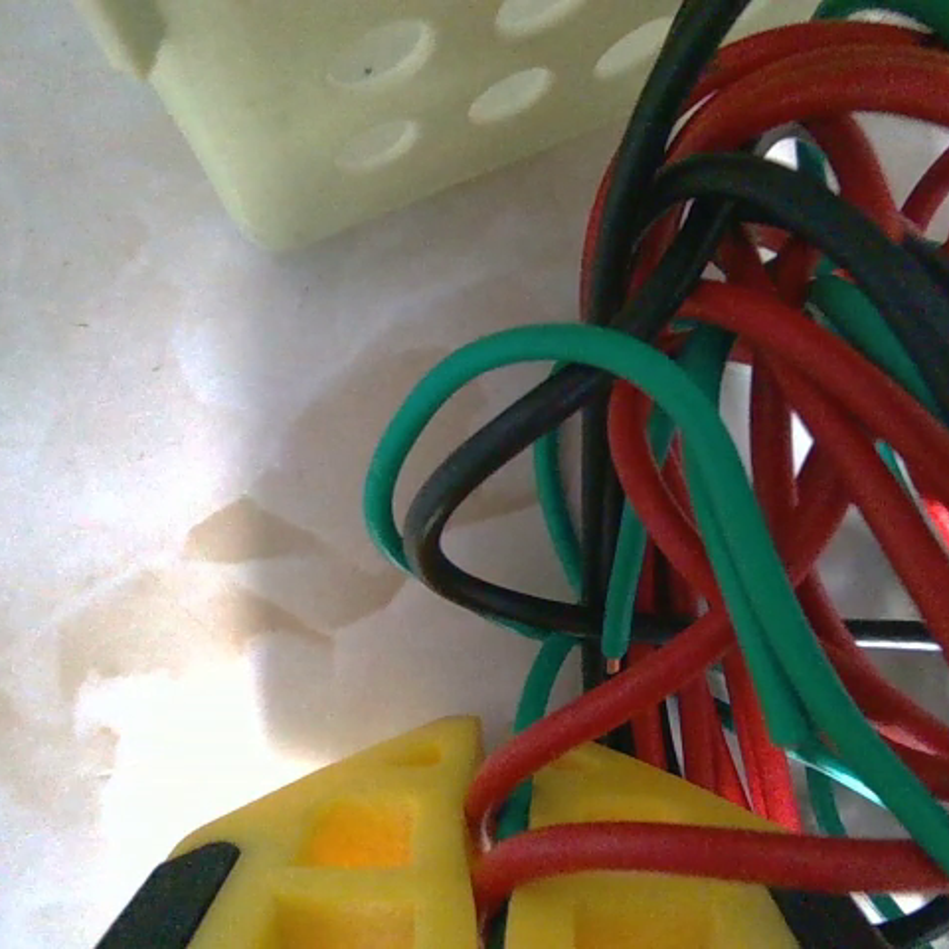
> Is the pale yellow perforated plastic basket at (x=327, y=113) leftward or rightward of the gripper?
left
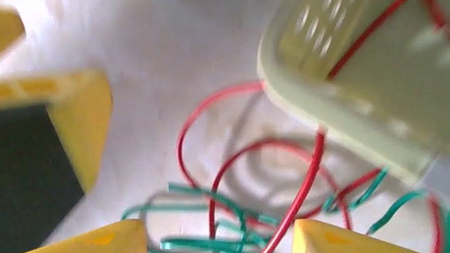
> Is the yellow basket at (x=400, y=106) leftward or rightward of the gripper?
right
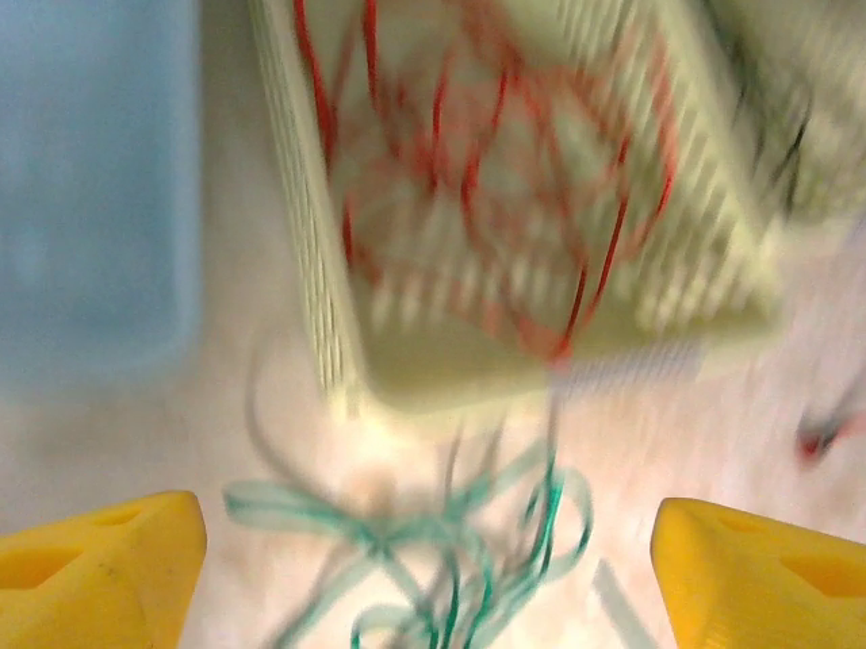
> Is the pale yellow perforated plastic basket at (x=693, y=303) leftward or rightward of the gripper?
right
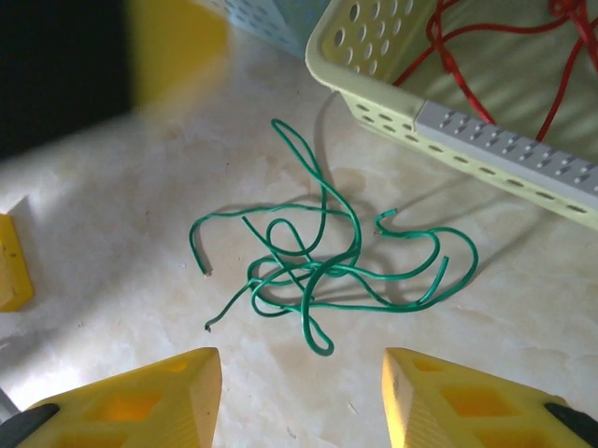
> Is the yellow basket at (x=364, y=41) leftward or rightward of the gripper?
right
